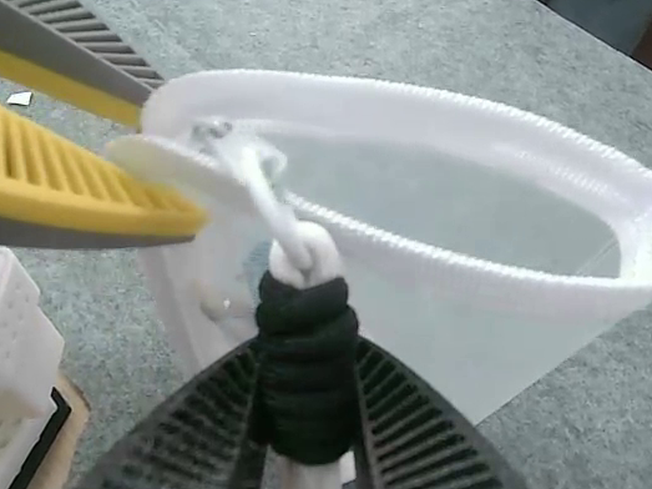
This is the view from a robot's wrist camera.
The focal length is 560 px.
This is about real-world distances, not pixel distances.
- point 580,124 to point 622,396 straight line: 8.6 inches
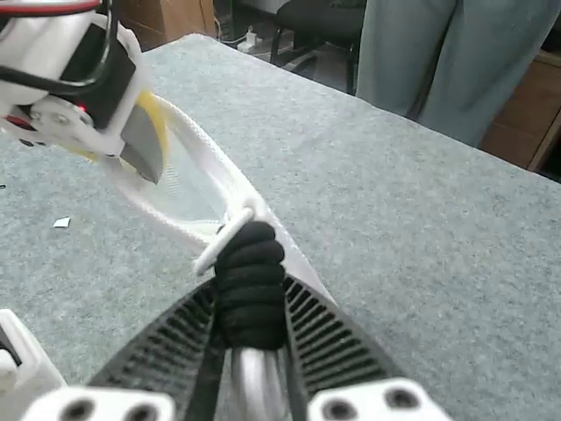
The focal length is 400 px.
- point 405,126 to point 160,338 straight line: 19.2 inches
